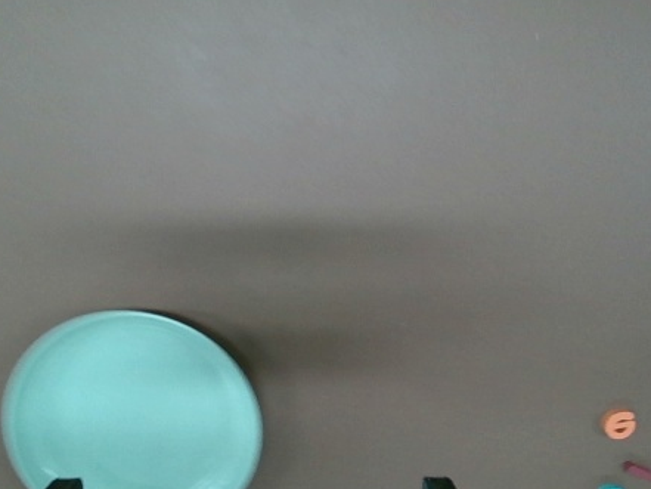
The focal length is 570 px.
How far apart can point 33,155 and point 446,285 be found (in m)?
0.329

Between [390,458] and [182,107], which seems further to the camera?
[390,458]

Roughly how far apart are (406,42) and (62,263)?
0.305 metres

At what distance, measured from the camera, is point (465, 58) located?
42.7 centimetres

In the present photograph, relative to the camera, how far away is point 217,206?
0.431 meters

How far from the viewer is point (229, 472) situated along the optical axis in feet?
1.485

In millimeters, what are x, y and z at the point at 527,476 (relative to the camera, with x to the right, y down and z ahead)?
(176, 202, 498)

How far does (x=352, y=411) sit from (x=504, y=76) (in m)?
0.286

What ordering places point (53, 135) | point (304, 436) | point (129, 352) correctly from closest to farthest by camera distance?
point (53, 135) → point (129, 352) → point (304, 436)

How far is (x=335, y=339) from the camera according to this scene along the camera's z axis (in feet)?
1.504

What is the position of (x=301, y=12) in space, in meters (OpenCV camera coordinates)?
(-0.017, -0.163, 0.411)

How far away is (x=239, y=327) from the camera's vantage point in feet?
1.475

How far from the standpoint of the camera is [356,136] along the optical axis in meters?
0.431

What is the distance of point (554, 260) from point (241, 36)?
0.964 ft

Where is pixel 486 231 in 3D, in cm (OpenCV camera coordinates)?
(12.4, -1.0, 45.3)

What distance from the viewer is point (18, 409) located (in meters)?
0.425

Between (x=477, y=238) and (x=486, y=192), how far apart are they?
3.6 centimetres

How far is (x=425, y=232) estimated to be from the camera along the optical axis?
44.9cm

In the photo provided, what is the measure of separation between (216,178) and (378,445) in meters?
0.259

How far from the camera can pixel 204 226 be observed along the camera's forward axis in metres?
0.433

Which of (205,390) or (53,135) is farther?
(205,390)

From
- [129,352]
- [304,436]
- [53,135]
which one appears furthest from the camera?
[304,436]
